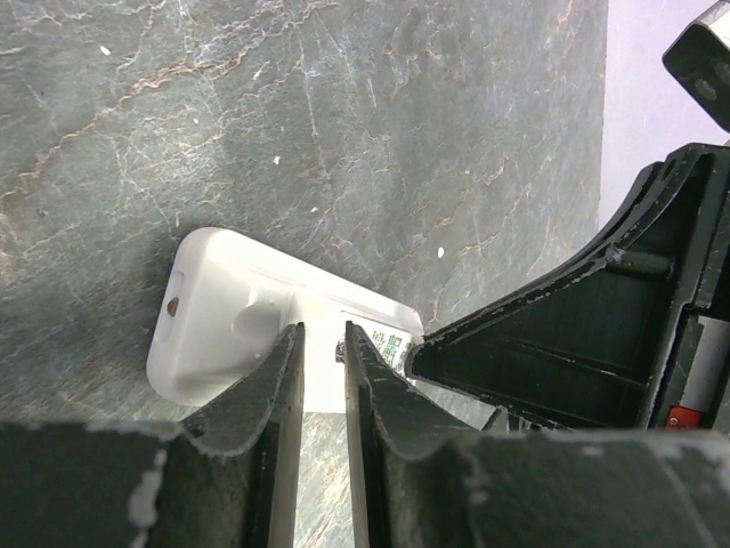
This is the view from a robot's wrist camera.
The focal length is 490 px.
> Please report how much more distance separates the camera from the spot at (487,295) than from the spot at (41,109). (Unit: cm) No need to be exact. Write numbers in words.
twenty-four centimetres
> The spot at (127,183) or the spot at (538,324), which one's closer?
the spot at (127,183)
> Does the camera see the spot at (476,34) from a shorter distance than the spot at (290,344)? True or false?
false
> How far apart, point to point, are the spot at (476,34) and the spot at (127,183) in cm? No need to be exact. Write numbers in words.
twenty-four centimetres
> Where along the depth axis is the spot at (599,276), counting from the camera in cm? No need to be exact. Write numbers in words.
seventeen centimetres
